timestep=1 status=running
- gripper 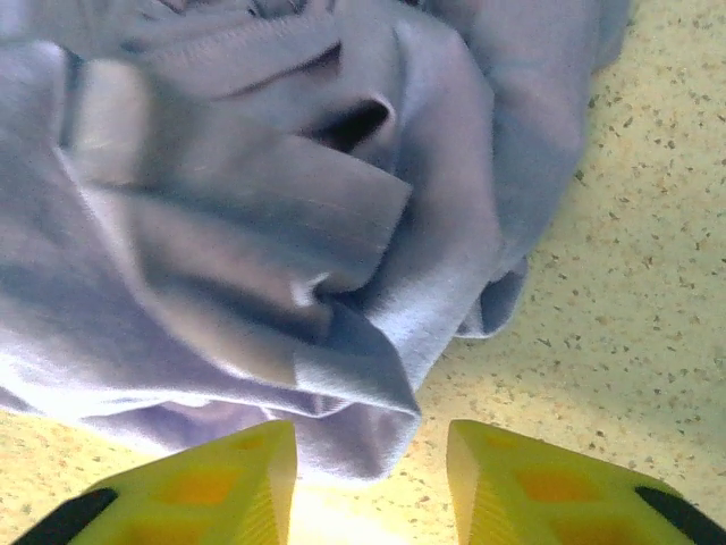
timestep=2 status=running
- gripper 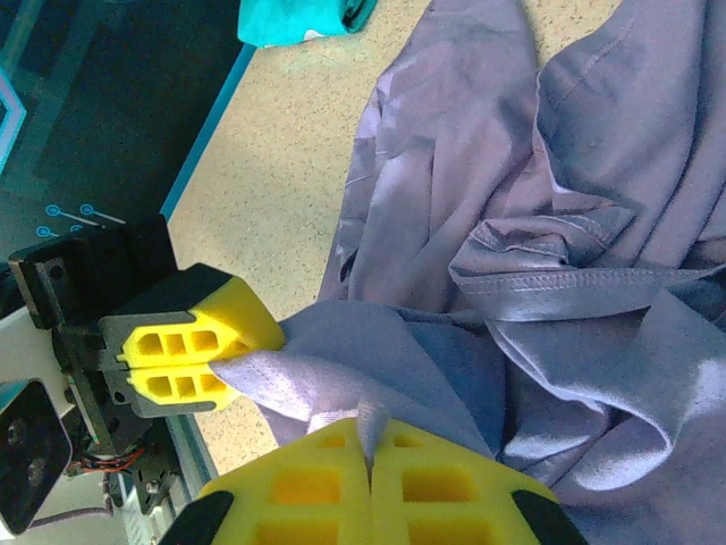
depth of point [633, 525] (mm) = 169
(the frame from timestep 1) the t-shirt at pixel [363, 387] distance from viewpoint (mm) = 106
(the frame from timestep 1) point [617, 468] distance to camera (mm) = 69
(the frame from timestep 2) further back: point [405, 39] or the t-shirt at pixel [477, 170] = point [405, 39]
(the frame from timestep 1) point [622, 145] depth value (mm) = 174
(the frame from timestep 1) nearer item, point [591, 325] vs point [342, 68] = point [342, 68]
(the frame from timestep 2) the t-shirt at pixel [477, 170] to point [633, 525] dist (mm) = 179
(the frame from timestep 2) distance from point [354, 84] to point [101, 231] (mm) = 311
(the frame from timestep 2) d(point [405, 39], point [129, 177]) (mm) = 493
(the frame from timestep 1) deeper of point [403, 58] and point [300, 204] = point [403, 58]
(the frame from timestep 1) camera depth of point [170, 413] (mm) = 150
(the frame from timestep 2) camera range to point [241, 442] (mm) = 399
